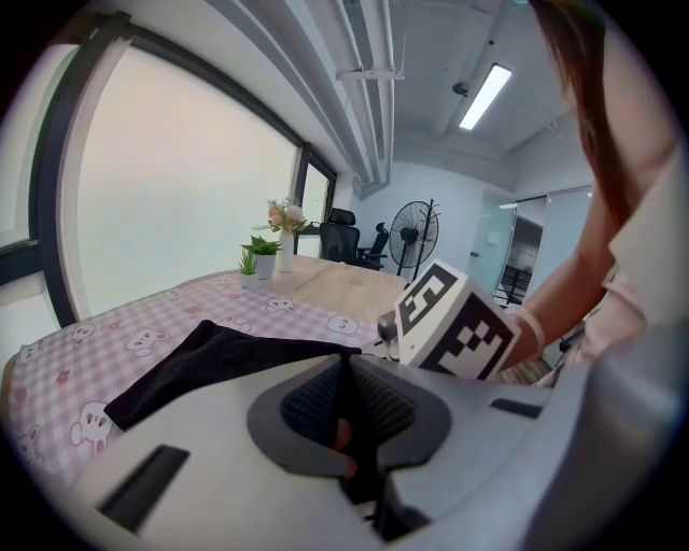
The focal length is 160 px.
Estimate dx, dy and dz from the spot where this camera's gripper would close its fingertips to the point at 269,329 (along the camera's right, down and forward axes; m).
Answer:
(-0.169, 0.065, 0.214)

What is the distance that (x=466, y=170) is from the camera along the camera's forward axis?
8.310ft

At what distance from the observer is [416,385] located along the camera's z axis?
63 millimetres

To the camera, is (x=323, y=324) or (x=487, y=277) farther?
(x=487, y=277)

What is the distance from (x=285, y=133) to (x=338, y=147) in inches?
23.28

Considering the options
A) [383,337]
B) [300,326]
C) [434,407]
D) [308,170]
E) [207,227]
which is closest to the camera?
[434,407]

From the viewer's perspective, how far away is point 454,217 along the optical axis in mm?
2779

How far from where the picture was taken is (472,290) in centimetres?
7.3

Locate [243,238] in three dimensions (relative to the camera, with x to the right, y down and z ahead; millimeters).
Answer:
(-755, -277, 1096)

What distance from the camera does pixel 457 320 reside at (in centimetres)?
7.4

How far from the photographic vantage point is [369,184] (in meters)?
3.049

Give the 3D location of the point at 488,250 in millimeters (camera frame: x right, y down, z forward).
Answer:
(2977, -515, 2698)

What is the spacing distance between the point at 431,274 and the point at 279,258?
0.677m

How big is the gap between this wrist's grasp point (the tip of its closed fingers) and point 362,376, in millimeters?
22

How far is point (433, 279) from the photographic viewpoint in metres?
0.114

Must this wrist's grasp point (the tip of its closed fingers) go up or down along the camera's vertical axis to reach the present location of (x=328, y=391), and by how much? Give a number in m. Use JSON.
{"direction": "down", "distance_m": 0.019}

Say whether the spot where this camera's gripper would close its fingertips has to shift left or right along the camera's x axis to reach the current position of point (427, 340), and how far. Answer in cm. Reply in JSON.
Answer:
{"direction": "right", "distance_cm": 3.5}

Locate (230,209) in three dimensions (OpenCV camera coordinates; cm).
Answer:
(-75.4, -43.9, 91.2)

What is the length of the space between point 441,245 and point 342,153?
2.509 m

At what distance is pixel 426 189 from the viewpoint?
281.2 centimetres

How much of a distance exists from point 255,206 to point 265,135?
1.884 ft

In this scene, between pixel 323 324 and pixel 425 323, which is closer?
pixel 425 323

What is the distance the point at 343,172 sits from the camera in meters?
2.150

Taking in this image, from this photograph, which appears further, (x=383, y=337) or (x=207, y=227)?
(x=207, y=227)

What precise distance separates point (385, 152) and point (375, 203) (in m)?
1.368

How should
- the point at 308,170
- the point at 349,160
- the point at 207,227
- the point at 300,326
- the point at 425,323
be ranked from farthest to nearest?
the point at 349,160
the point at 308,170
the point at 207,227
the point at 300,326
the point at 425,323

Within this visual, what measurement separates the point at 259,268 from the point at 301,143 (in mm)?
1477
